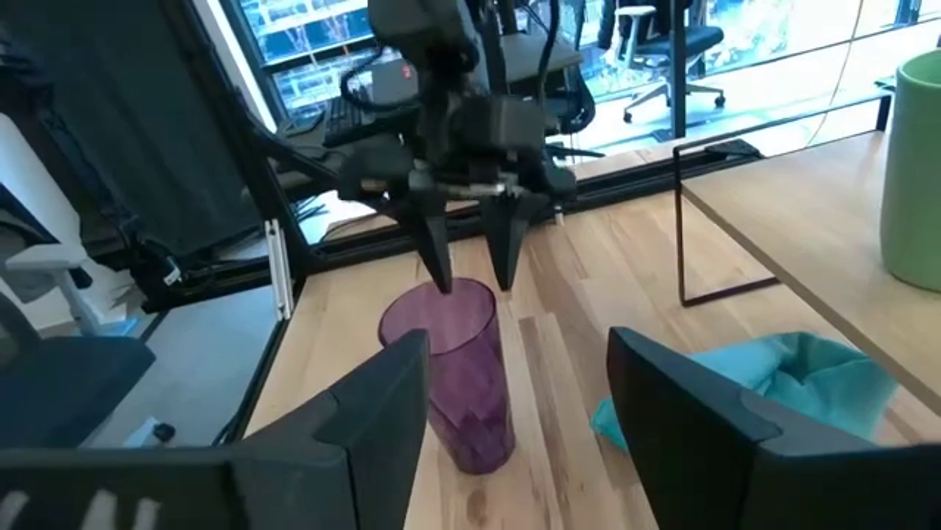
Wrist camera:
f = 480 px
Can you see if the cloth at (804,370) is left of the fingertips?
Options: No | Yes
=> No
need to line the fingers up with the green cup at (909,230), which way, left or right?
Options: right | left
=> right
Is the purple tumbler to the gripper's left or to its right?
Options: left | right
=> left
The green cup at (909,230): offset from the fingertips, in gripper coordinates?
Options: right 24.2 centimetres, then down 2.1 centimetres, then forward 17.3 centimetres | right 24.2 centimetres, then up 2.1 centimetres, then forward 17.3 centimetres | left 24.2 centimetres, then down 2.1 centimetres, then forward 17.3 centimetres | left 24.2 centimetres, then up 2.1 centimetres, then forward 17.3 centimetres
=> right 24.2 centimetres, then down 2.1 centimetres, then forward 17.3 centimetres
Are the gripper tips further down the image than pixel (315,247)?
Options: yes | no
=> yes
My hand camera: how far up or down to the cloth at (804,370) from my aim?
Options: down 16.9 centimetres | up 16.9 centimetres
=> down 16.9 centimetres
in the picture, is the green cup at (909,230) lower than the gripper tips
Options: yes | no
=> no
